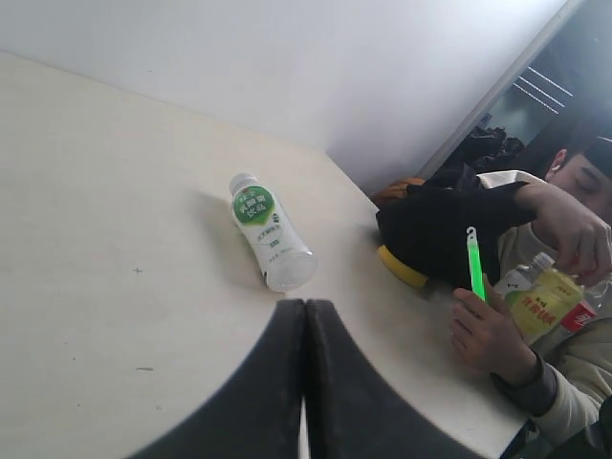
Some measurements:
(1) What's the depth to the yellow-labelled bottle located at 542,301?
(a) 0.69 m
(b) 0.32 m
Solution: a
(2) Depth-wise, the person located at 580,186 or the surface at 137,273: which comes first?
(a) the person located at 580,186
(b) the surface at 137,273
Solution: b
(3) The surface at 221,50 or the surface at 366,120: which one is nearer the camera?
(a) the surface at 221,50
(b) the surface at 366,120
Solution: a
